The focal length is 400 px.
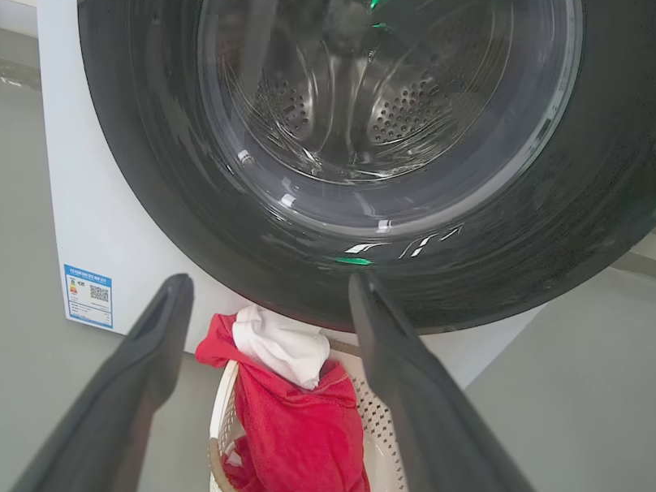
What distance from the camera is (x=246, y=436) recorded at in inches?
19.42

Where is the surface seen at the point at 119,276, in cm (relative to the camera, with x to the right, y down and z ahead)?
(-26.4, 3.9, 47.3)

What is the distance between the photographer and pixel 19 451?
1.289 ft

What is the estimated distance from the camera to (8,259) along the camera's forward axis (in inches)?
21.55

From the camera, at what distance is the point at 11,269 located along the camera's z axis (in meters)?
0.539

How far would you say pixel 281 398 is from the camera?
0.469m

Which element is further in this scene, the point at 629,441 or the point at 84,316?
the point at 629,441

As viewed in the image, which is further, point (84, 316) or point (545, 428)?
point (545, 428)

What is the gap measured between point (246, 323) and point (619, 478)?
80.0 cm

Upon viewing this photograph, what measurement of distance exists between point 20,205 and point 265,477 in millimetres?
606

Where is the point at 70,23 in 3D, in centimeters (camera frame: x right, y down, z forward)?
(-22.0, -19.2, 30.7)

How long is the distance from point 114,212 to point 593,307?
1.346 metres

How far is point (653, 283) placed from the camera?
1.535 metres

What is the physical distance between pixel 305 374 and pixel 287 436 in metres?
0.074

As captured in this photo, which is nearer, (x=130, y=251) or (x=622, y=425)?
(x=130, y=251)

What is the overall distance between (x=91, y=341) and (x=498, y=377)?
0.771 m

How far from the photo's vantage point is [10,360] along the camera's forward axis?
1.495ft

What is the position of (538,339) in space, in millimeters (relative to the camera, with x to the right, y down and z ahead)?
(507, 229, 1030)

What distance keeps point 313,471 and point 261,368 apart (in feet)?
0.440

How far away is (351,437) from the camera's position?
497 millimetres

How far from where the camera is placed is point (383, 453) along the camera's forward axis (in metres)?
0.604
